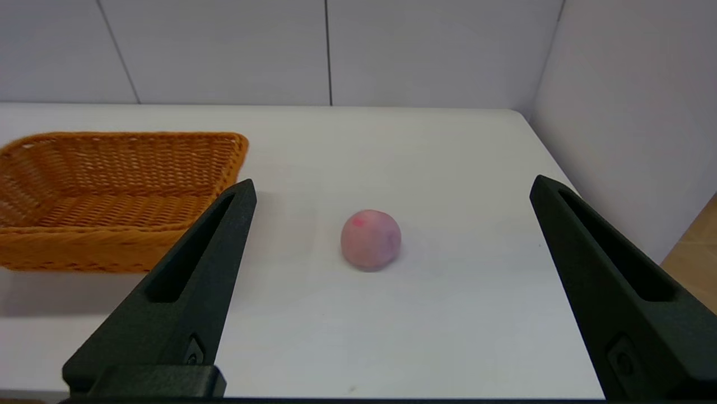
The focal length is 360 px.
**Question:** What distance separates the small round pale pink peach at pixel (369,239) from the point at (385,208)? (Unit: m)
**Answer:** About 0.105 metres apart.

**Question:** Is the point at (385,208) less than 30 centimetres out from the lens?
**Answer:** no

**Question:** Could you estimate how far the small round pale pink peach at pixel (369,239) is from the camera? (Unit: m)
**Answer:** About 0.329 metres.

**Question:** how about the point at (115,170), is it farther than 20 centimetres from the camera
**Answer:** yes

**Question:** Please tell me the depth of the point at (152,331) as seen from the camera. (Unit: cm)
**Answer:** The point at (152,331) sits about 6.8 centimetres away.

